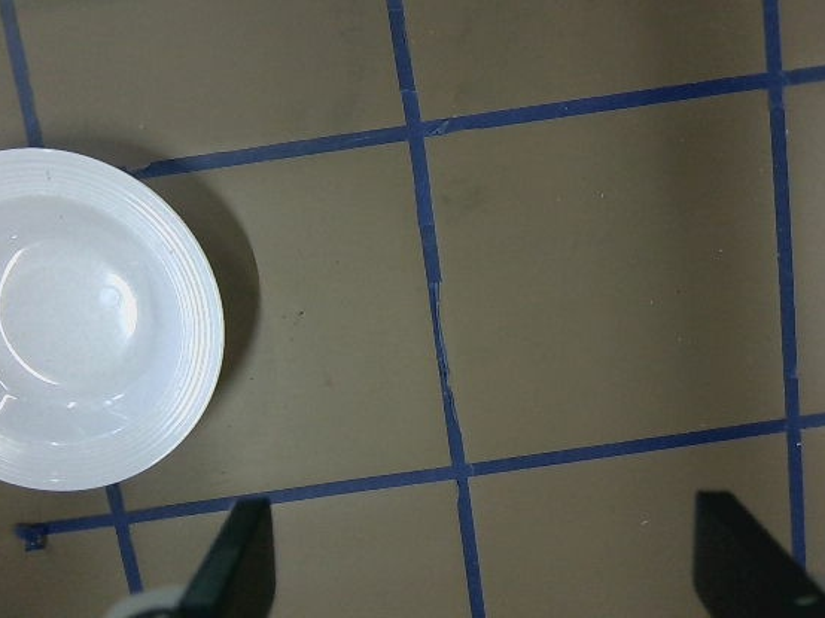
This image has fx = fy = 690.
How far in the gripper's pointing direction does the plate at (85, 309) lie beyond the fingertips? Report lengths in centimeters. Number only.
Answer: 30.8
Quick one: lateral offset from the jaws to the plate at (85, 309)? Report lengths in centimeters. Number only. Use signs: + is right.
Answer: -24.4
